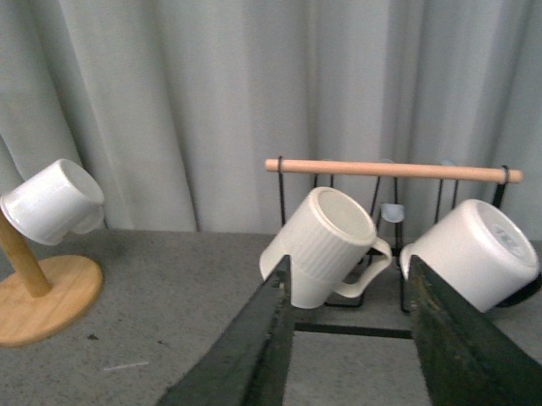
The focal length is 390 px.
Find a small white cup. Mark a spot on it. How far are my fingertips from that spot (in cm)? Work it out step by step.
Where the fingertips would meet: at (341, 264), depth ≈ 10.0 cm
Small white cup: at (56, 203), depth ≈ 39.1 cm
Ahead = object depth - fingertip depth = 39.1 - 10.0 = 29.1 cm
Right of the fingertips ≈ -26.8 cm
Down from the fingertips ≈ 0.3 cm
Total distance = √(ahead² + right² + down²) = √(29.1² + (-26.8)² + 0.3²) = 39.6 cm
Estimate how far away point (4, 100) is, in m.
0.46
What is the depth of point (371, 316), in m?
0.43
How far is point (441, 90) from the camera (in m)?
0.48
